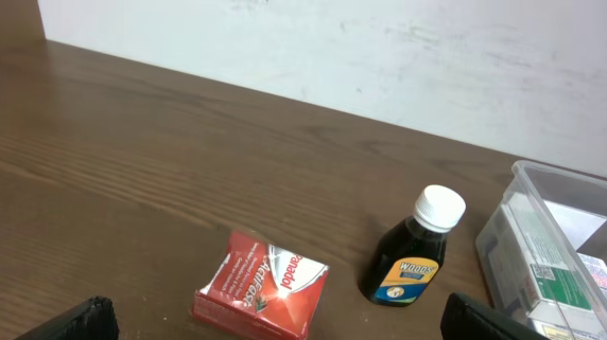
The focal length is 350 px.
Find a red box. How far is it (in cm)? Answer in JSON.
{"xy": [258, 300], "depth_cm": 24.2}
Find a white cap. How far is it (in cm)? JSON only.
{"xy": [439, 206], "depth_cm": 23.4}
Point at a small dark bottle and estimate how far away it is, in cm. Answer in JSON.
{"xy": [406, 264], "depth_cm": 26.2}
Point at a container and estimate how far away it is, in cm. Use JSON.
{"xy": [542, 237], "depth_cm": 30.0}
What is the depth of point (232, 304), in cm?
23.8
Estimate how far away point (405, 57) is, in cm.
53.4
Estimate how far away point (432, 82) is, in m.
0.546
